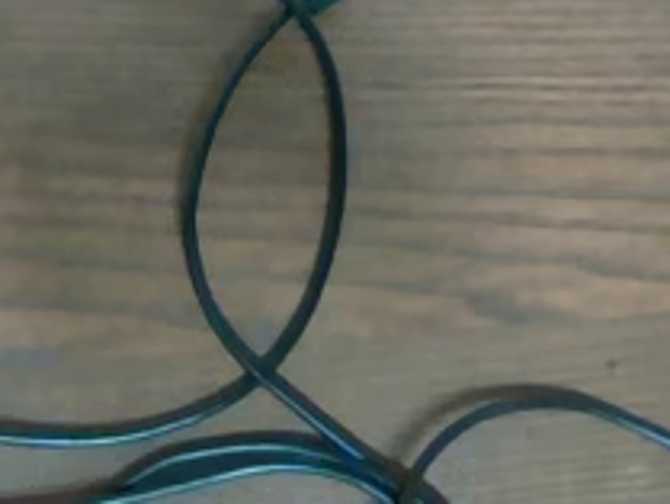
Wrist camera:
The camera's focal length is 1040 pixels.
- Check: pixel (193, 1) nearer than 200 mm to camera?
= No.
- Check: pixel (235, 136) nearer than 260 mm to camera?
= No.
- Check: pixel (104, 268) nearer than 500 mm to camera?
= Yes.
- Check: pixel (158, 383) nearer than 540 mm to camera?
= Yes.
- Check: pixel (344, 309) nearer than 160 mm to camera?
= No.
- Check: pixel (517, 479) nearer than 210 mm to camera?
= No.
